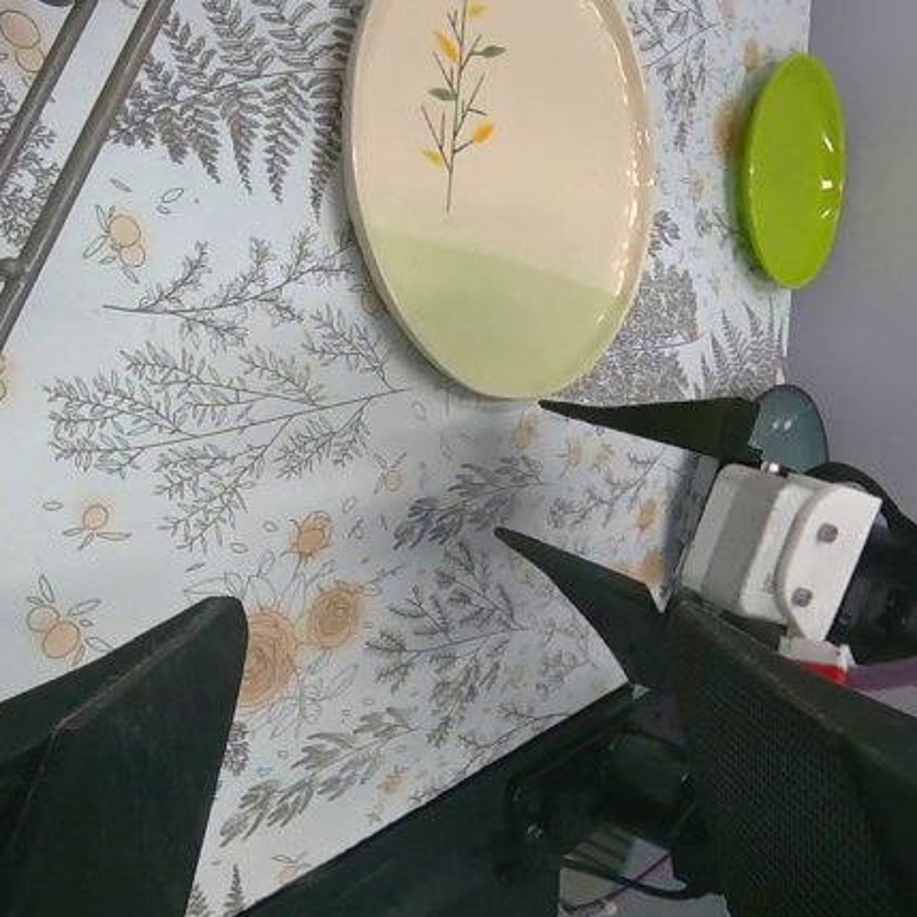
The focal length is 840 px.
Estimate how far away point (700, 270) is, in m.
0.532
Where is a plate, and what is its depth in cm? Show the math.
Position in the image: (796, 137)
Endpoints: (793, 58), (793, 287)
Apparent size = 287 - 58 = 229 px
Physical size ~ 14.7 cm
Depth = focal length * physical size / apparent size = 840 * 14.7 / 229 = 53.9 cm
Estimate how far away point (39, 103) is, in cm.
23.1
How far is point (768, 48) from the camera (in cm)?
55.3
